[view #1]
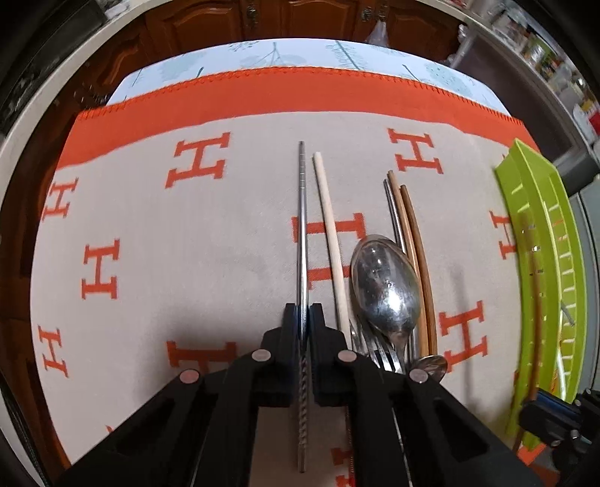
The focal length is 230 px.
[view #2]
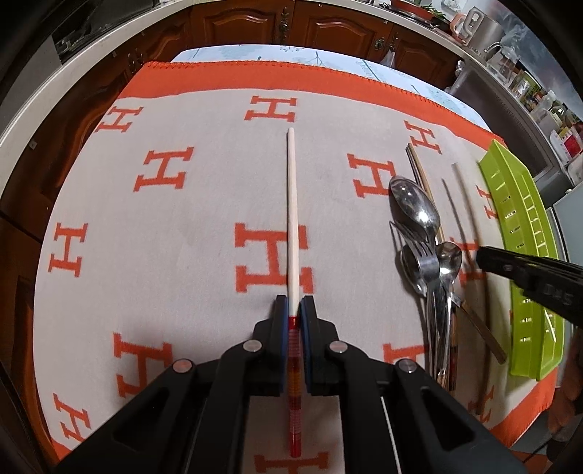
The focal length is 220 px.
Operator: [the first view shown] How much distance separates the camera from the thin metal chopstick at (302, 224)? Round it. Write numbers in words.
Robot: Fourteen centimetres
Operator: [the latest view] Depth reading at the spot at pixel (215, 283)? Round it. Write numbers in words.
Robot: Thirteen centimetres
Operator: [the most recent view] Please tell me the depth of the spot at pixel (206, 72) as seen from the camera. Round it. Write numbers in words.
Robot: Twenty-one centimetres
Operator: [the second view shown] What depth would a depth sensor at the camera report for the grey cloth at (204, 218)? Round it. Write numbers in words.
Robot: Fourteen centimetres
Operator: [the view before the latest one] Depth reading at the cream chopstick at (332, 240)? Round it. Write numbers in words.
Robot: Fourteen centimetres
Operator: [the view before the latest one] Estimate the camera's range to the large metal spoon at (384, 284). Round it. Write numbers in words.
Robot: Twelve centimetres
